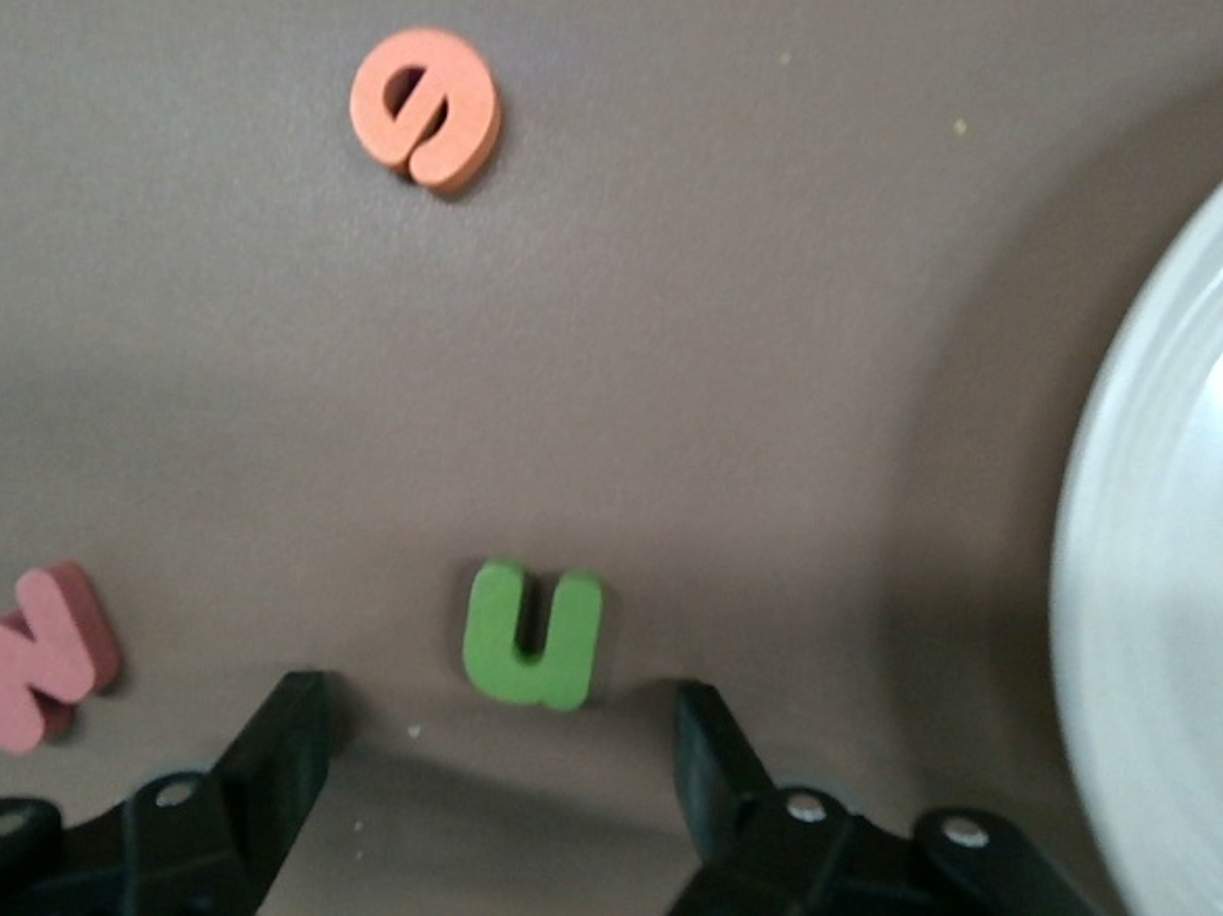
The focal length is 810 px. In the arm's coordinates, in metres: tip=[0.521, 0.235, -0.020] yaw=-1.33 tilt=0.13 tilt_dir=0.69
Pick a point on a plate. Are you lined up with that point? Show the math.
Plate: at (1136, 572)
Spot straight below the gripper: (507, 712)
Offset right in the image ≈ 0.105 m
Offset up in the image ≈ 0.033 m
Image right, in the arm's axes = (cos(yaw), sin(yaw)) = (cos(-1.33), sin(-1.33)) = (0.238, -0.971)
Image up, in the arm's axes = (-sin(yaw), cos(yaw)) = (0.971, 0.238)
Move = offset right * image right + offset up * image up = 0.105 * (0.238, -0.971) + 0.033 * (0.971, 0.238) = (0.057, -0.094) m
Target = tip + move = (0.521, 0.235) + (0.057, -0.094) = (0.578, 0.141) m
Distance to move = sqrt(0.057^2 + (-0.094)^2) = 0.110 m
Lined up (within 0.02 m)? 0.110 >= 0.02, so no
